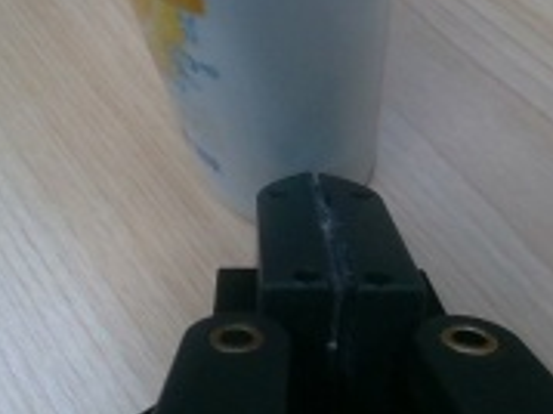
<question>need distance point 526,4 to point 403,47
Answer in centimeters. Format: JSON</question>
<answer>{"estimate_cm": 3}</answer>
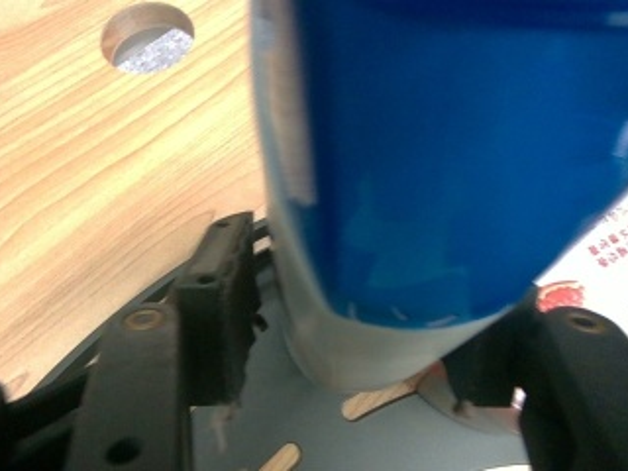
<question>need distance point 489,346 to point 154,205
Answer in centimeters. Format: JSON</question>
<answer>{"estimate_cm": 16}</answer>
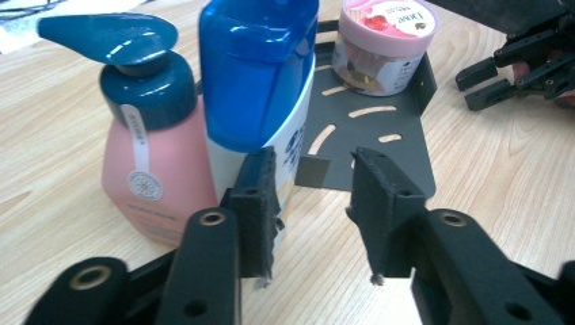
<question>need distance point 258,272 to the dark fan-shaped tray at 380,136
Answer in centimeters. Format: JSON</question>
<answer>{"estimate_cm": 24}</answer>
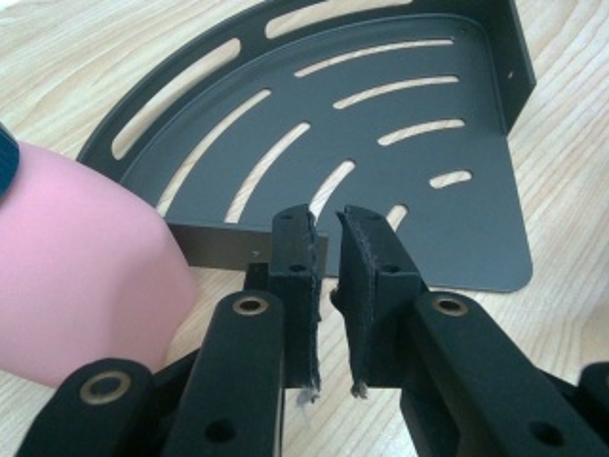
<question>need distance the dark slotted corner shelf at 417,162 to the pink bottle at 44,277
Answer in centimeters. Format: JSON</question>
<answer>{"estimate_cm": 20}</answer>
